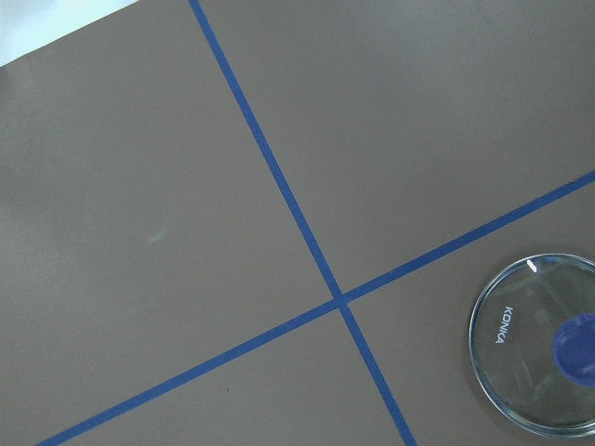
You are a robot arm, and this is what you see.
the spot at pixel (330, 139) camera depth - 0.46 m
estimated depth of the spot at pixel (193, 388) - 0.43 m
measured distance the spot at pixel (122, 229) to the spot at pixel (347, 411) - 0.29 m
